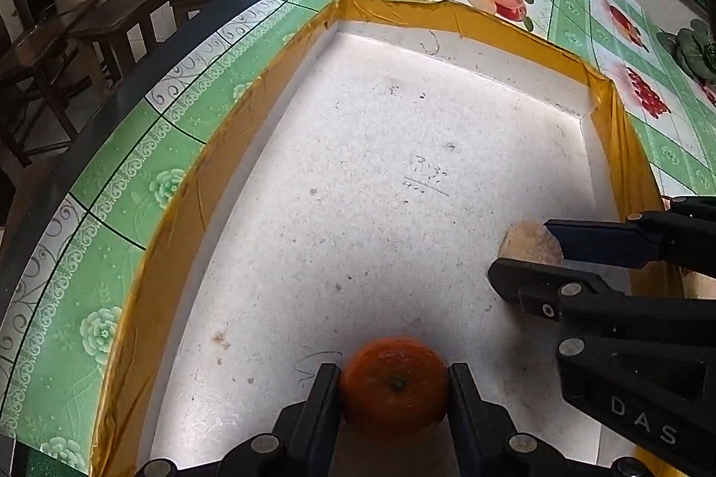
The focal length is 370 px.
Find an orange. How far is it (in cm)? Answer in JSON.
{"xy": [392, 382], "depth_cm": 10.2}
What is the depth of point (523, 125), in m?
0.202
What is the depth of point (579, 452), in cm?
13.2
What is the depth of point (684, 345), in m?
0.068
